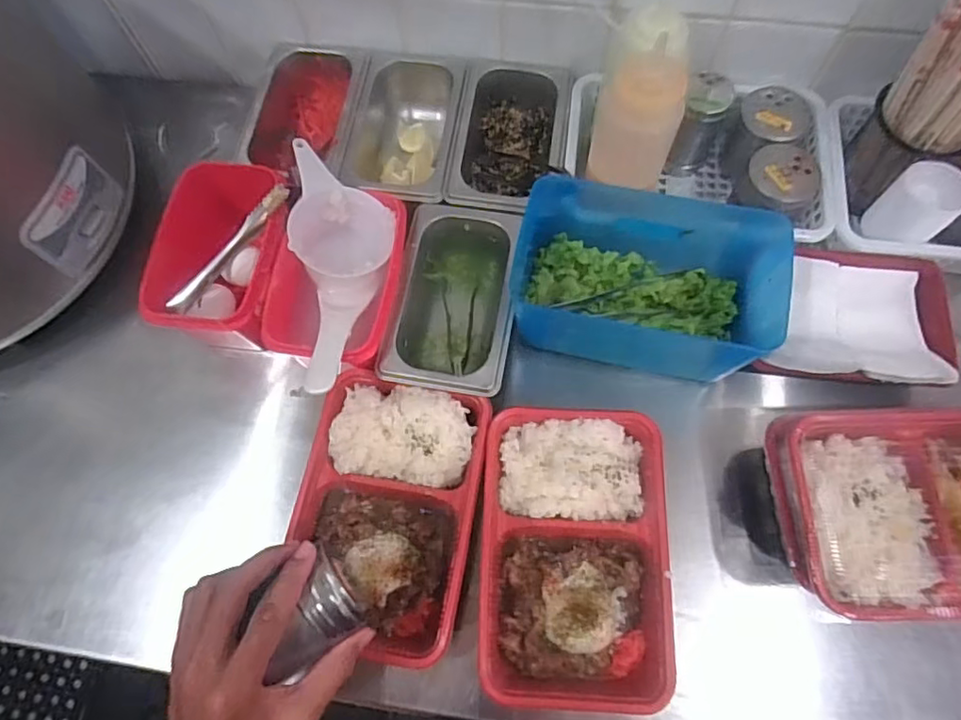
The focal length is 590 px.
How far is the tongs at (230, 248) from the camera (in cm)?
51.5
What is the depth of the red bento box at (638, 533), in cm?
47.5
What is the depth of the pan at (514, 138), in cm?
60.1
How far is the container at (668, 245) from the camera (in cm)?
52.4
